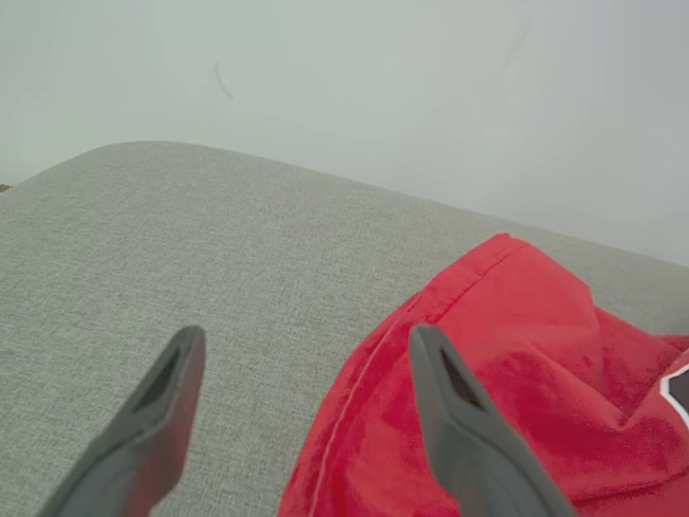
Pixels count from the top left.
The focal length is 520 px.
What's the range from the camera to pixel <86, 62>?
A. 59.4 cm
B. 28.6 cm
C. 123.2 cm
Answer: A.
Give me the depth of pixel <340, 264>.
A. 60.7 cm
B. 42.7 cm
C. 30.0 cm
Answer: C.
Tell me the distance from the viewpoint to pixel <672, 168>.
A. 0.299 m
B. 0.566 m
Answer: B.
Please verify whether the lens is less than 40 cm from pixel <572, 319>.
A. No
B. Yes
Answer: B.
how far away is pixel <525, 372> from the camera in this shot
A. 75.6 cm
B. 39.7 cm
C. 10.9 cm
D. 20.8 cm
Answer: D.
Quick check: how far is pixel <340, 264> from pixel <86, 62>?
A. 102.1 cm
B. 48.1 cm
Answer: B.
